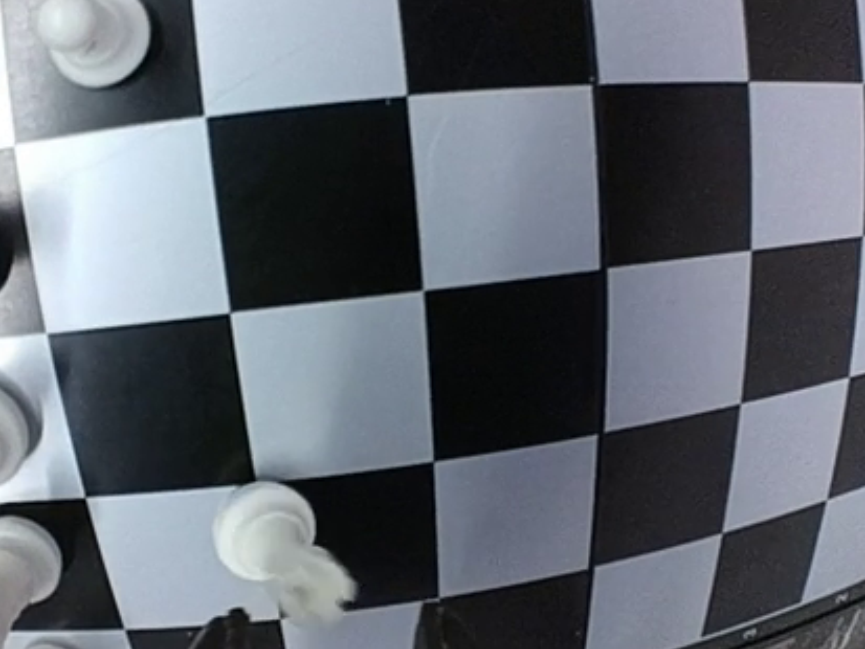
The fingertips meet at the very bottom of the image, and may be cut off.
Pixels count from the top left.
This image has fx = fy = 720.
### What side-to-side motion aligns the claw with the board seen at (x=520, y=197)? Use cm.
right: 3.0 centimetres

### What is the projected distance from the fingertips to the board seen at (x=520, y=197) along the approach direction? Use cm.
approx. 4.7 centimetres

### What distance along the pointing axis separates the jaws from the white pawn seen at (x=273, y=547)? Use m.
approx. 0.022 metres

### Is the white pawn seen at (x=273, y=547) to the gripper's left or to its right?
left

